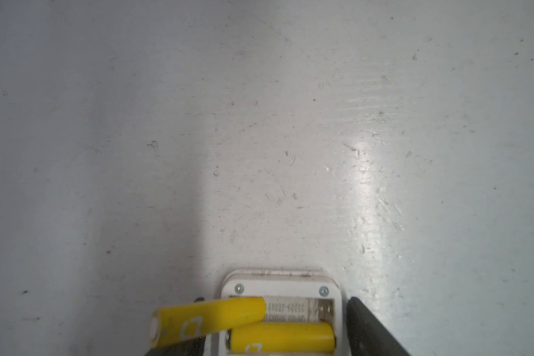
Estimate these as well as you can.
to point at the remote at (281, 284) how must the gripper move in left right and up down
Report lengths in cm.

0.5 centimetres to the right, 1.3 centimetres up

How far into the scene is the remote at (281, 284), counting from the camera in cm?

9.0 centimetres

